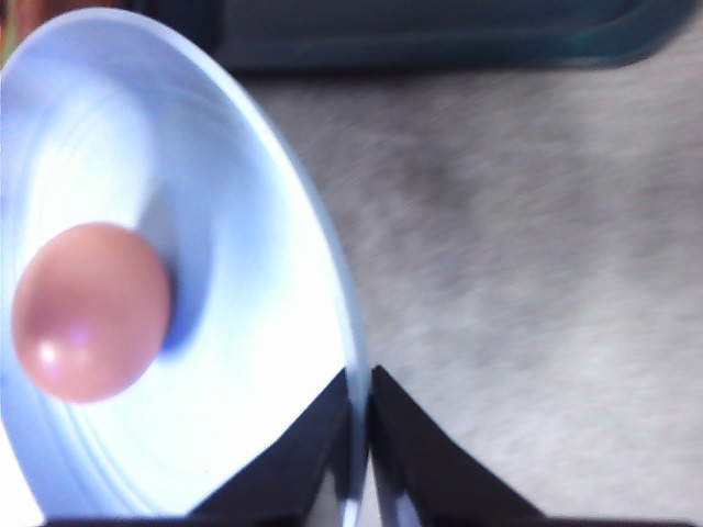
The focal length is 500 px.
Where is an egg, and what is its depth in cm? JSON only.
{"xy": [91, 311], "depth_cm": 14.8}
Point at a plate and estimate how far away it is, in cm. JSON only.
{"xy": [274, 198], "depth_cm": 13.4}
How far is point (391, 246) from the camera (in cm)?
19.9
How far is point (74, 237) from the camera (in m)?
0.158
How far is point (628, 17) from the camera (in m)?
0.144
